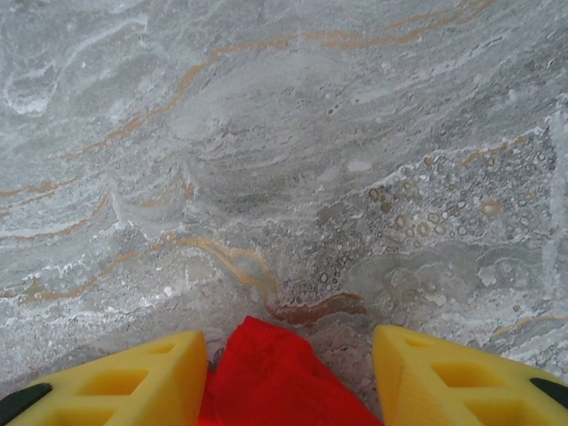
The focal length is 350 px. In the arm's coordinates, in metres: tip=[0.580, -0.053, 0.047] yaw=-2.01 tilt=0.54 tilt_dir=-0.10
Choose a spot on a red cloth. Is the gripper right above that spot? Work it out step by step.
Red cloth: at (269, 381)
Where the gripper would land: (303, 322)
Gap right in the picture ≈ -0.009 m
Gap up in the picture ≈ -0.015 m
Picture right, in the arm's axes = (cos(yaw), sin(yaw)) = (cos(-2.01), sin(-2.01)) = (-0.425, -0.905)
Picture up, in the arm's axes = (-sin(yaw), cos(yaw)) = (0.905, -0.425)
Move = gap right * picture right + gap up * picture up = -0.009 * (-0.425, -0.905) + (-0.015) * (0.905, -0.425) = (-0.010, 0.015) m
Target = tip + move = (0.580, -0.053) + (-0.010, 0.015) = (0.570, -0.038) m
Distance to move = sqrt((-0.010)^2 + 0.015^2) = 0.018 m
Lined up (within 0.02 m)? 0.018 < 0.02, so yes
